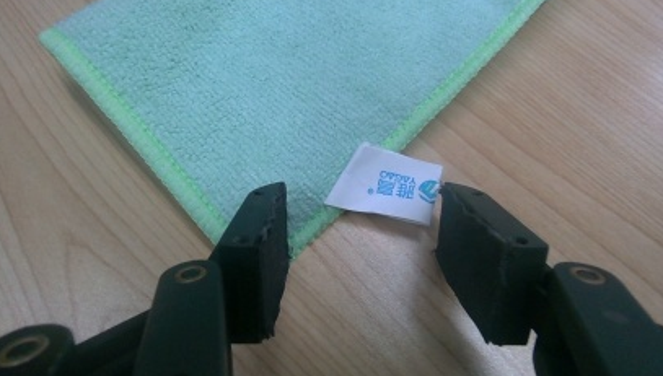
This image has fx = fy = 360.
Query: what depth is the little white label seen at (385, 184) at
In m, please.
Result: 0.106
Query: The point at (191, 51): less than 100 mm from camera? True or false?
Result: false
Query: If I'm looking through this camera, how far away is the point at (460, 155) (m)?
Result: 0.122
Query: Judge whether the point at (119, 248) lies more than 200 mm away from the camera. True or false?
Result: false
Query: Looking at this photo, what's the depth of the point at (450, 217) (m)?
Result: 0.086
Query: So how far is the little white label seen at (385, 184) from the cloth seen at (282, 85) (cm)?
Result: 5.7
